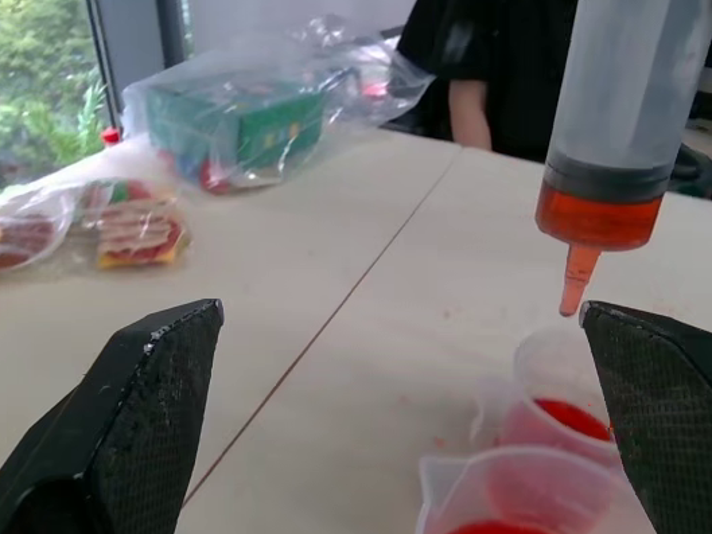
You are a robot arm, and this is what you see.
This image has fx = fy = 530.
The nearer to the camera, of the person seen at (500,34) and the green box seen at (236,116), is the green box.
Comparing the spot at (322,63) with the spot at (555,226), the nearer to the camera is the spot at (555,226).
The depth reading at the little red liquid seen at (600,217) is 16 cm.
